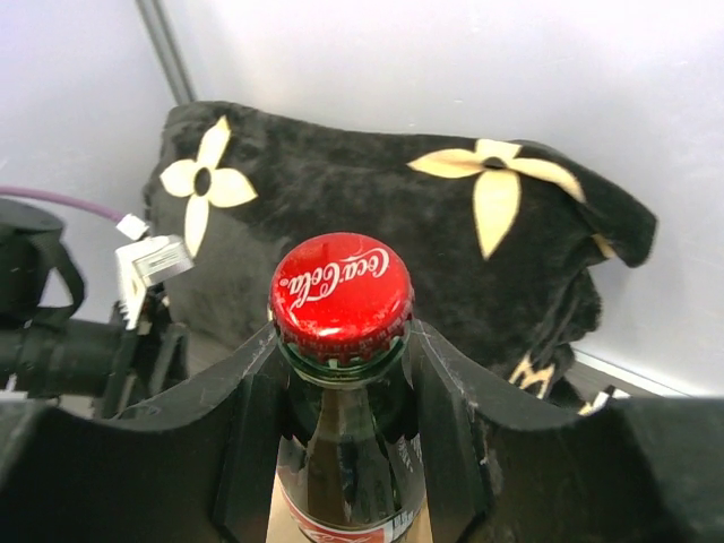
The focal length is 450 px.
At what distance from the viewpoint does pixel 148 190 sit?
0.599 metres

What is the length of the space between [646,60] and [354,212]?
296 millimetres

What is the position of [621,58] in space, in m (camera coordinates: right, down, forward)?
(0.241, -0.198, 0.398)

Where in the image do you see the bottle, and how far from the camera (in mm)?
[339, 292], 102 mm

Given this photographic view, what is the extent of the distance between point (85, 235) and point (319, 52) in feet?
1.530

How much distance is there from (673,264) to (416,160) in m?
0.320

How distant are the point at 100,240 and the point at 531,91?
2.214ft

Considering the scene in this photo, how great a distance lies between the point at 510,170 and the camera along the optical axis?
405 millimetres

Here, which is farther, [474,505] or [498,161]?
[498,161]

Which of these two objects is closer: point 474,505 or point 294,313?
point 474,505

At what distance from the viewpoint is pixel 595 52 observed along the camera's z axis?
407 millimetres

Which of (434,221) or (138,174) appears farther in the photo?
(138,174)

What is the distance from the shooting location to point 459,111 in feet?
1.704

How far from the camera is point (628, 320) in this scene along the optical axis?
584 mm

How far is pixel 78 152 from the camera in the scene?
647 millimetres

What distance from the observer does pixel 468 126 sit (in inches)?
20.67

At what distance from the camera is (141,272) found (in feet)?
1.040

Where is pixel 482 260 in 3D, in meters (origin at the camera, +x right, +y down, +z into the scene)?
(0.117, -0.015, 0.413)
